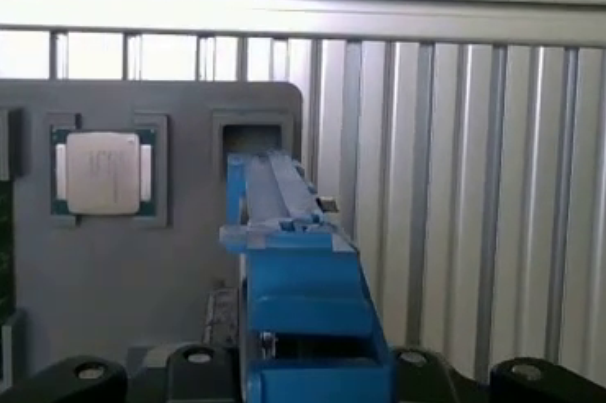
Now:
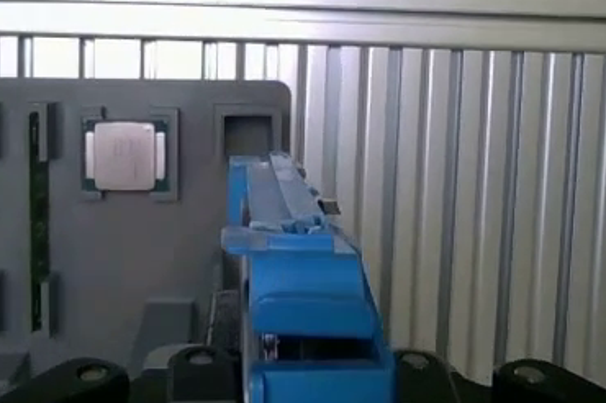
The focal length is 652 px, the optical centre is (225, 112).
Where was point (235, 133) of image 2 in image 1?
[236, 146]
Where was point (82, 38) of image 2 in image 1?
[53, 31]
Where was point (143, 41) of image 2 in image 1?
[126, 35]
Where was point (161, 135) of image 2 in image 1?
[147, 147]
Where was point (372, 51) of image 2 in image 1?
[398, 48]
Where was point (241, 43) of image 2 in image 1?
[243, 37]
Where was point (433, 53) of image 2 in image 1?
[470, 50]
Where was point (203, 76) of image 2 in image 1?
[198, 76]
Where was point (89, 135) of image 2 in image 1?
[60, 147]
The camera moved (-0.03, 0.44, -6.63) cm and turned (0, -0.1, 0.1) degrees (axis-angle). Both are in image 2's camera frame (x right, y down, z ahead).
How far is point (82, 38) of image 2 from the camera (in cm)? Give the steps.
In image 1: (53, 31)
Lens distortion: small
Corrected for the turn = (53, 31) rotated by (0, 0.1, -0.1) degrees = (54, 31)
Parallax in x = 54 - 82 = -28 px
Pixels from centre = 54 - 225 = -171 px
Depth = (focal length × move right - pixels from centre × move ahead) / parallax = (652 × (-0.03) - (-171) × (-6.63)) / (-28) = (-19.56 - 1133.73) / (-28) = -1153.29 / (-28) = 41.2 cm
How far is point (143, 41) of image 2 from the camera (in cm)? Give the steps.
In image 1: (126, 35)
Lens distortion: small
Corrected for the turn = (126, 35) rotated by (0, 0.1, -0.1) degrees = (127, 35)
Parallax in x = 127 - 143 = -16 px
Pixels from centre = 127 - 225 = -98 px
Depth = (focal length × move right - pixels from centre × move ahead) / parallax = (652 × (-0.03) - (-98) × (-6.63)) / (-16) = (-19.56 - 649.74) / (-16) = -669.3 / (-16) = 41.8 cm
